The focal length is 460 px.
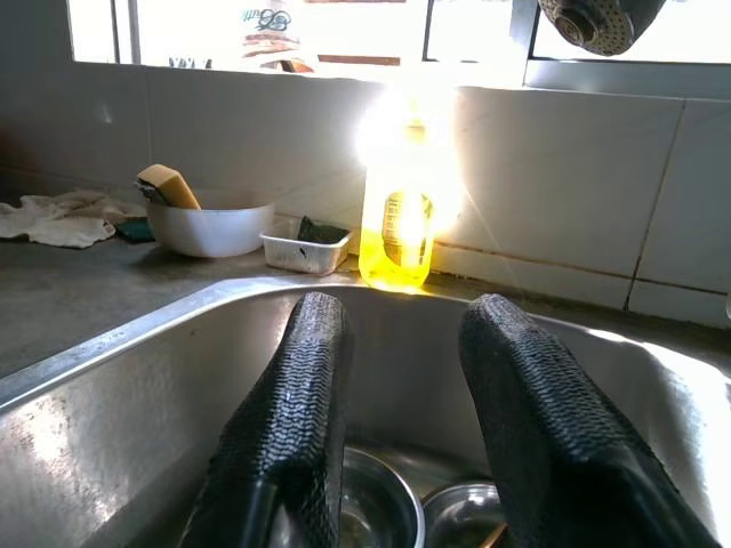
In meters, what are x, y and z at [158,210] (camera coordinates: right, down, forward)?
(-0.211, -0.058, 0.461)

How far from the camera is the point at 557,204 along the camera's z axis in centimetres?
44.3

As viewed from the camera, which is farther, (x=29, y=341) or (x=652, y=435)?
(x=652, y=435)

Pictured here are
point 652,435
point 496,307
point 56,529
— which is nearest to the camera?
point 496,307

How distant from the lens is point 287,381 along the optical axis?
0.067m

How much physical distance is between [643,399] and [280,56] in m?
0.720

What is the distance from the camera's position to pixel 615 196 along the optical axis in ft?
1.390

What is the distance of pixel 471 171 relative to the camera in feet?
1.528

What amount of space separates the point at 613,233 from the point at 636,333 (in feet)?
0.309

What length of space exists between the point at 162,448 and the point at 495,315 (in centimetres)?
33.5

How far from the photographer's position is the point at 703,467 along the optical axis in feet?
1.103

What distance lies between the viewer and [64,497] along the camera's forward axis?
274 mm

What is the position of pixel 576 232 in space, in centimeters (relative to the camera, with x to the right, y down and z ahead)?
(19.7, -3.5, 44.3)

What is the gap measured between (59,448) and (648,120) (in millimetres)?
497

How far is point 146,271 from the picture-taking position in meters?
0.442

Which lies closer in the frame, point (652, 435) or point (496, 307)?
point (496, 307)

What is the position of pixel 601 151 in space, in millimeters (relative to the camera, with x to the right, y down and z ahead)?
(209, -106, 418)

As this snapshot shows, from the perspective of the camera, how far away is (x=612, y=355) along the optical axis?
391 mm

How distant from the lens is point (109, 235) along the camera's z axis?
1.745 ft

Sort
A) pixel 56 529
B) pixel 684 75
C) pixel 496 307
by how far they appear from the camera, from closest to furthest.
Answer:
pixel 496 307, pixel 56 529, pixel 684 75

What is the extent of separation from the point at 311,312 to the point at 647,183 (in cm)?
41.9

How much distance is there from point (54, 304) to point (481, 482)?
0.403 m

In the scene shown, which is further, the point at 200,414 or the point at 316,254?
the point at 316,254
